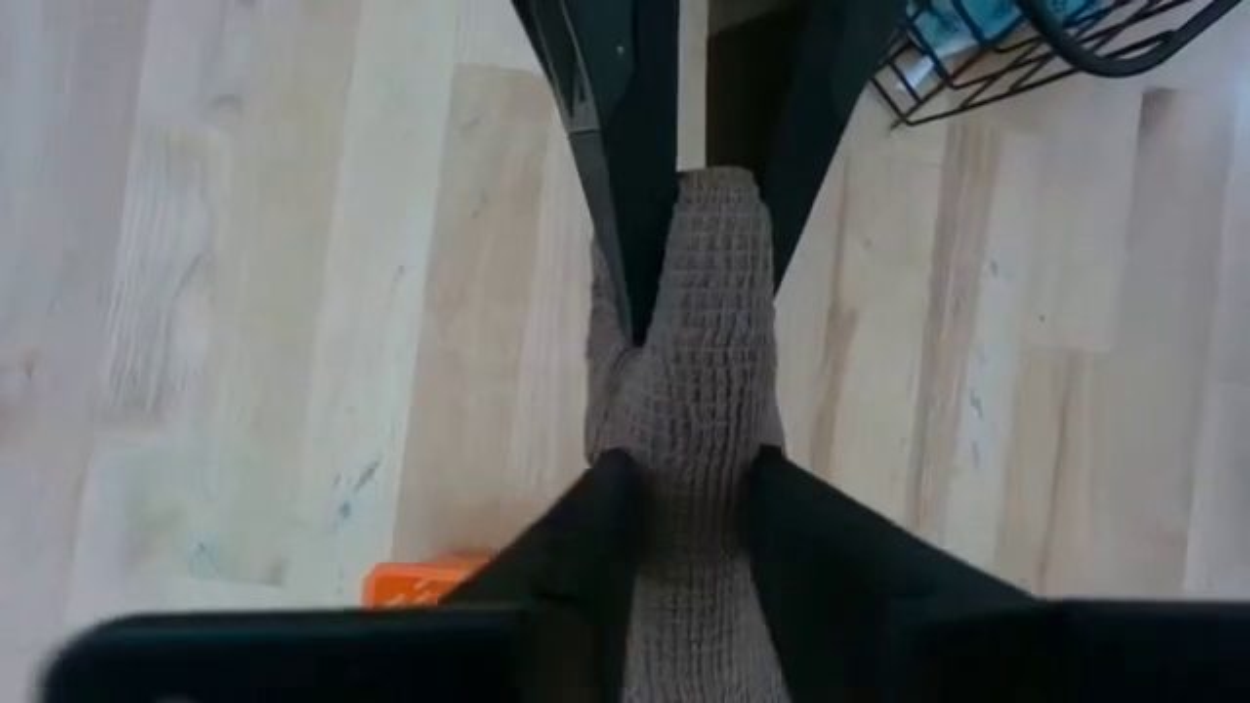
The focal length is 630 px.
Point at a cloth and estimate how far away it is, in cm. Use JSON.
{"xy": [684, 399], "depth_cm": 10.1}
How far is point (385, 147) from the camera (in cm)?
29.1
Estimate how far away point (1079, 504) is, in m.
0.301
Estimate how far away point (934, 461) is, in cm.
29.9
